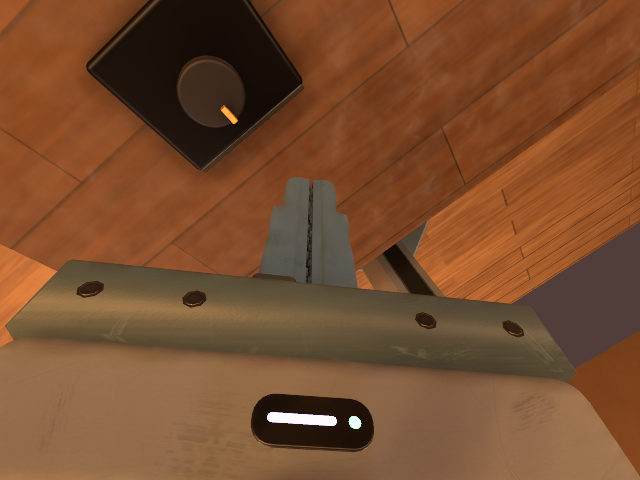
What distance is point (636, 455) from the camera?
3.17 m

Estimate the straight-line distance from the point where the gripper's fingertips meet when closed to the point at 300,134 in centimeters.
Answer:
34.2

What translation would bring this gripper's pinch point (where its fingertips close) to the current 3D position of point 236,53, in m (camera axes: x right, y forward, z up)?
(-0.088, 0.211, 0.188)

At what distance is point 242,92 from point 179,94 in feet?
0.20

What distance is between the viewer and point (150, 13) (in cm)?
33.3

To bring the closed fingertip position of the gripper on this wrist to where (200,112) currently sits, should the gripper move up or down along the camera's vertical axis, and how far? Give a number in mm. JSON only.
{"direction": "up", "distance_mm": 113}

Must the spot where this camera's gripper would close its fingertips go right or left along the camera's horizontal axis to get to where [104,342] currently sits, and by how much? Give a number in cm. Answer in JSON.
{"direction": "left", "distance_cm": 3.3}

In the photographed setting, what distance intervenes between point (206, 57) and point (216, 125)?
6.5cm

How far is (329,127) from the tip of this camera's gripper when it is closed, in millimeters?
352

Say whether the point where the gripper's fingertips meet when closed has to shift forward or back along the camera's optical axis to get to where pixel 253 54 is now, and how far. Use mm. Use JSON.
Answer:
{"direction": "forward", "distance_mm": 216}

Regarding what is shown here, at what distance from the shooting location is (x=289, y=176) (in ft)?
1.68

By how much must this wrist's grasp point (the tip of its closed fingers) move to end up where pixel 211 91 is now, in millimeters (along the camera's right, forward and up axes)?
(-106, 179, 131)

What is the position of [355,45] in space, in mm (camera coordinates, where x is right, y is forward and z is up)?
(46, 429, 250)

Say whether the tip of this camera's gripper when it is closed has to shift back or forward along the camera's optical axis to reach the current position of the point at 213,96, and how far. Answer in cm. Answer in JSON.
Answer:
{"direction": "forward", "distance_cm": 18.3}

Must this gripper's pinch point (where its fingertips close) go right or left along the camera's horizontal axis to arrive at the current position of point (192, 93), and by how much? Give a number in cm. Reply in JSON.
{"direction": "left", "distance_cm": 12.4}

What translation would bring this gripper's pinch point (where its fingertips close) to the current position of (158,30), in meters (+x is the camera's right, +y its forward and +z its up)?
(-0.160, 0.180, 0.194)

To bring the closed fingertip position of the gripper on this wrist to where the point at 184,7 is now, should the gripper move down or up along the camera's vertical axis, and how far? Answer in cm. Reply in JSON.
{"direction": "up", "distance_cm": 21.4}

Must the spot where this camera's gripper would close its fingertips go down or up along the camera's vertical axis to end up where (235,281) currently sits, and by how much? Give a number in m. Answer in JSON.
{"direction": "down", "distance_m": 0.030}

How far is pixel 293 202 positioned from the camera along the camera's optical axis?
0.14 metres

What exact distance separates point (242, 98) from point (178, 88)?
0.06 meters
